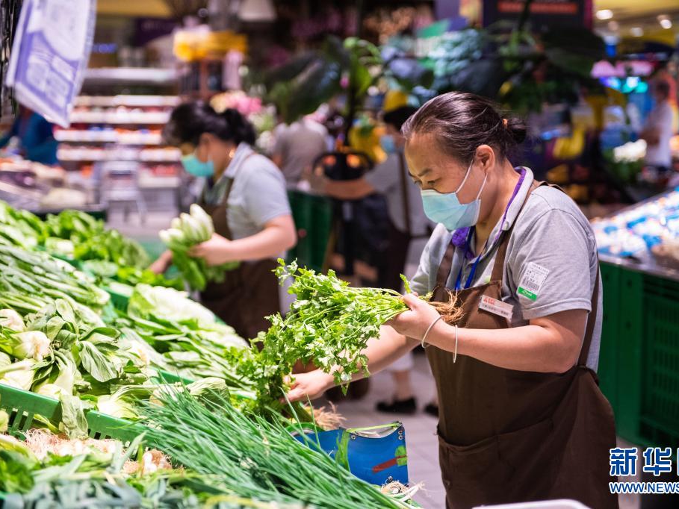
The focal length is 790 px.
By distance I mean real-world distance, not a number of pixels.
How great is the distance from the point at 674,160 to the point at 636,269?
21.6ft

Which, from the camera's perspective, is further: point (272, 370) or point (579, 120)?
point (579, 120)

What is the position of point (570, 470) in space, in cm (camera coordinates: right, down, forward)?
(64, 60, 219)

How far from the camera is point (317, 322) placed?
2.02 metres

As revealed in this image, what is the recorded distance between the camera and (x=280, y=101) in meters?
7.03

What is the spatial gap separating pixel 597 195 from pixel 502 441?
502cm

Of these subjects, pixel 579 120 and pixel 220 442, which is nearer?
pixel 220 442

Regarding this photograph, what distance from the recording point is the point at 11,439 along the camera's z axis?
170 centimetres

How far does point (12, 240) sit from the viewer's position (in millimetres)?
3549

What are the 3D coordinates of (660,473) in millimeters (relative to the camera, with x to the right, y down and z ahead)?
(1549, 1058, 3814)

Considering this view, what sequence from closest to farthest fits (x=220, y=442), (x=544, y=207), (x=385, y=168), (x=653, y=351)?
(x=220, y=442) → (x=544, y=207) → (x=653, y=351) → (x=385, y=168)

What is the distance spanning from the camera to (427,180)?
2.19 metres

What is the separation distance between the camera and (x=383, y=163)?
582 centimetres

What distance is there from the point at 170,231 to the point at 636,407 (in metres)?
2.54

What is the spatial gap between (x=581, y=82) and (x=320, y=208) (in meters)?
2.43

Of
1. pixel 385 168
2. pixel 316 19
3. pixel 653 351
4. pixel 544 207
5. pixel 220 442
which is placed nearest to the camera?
pixel 220 442

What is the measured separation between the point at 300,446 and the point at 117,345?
896 millimetres

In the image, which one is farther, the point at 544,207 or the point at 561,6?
the point at 561,6

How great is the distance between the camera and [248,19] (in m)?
15.5

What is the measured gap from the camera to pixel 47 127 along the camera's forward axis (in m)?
7.68

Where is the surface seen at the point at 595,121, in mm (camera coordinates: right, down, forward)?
(2160, -1124, 6669)

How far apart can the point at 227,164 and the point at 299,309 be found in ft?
7.47

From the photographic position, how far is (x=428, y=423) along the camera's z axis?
202 inches
